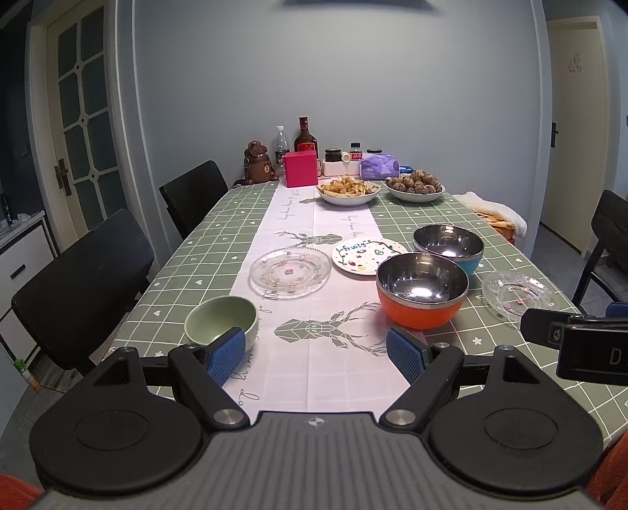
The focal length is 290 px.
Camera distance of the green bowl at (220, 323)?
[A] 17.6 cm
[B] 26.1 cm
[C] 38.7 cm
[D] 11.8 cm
[C] 38.7 cm

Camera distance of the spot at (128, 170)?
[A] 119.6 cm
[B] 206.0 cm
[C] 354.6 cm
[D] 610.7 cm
[A] 119.6 cm

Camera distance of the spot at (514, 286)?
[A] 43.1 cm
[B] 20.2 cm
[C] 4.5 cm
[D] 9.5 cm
[A] 43.1 cm

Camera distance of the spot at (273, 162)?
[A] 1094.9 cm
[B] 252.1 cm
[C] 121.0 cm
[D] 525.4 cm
[C] 121.0 cm

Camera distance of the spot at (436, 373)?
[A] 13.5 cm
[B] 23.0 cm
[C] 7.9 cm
[C] 7.9 cm

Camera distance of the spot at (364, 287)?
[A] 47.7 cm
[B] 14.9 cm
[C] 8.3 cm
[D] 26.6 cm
[A] 47.7 cm

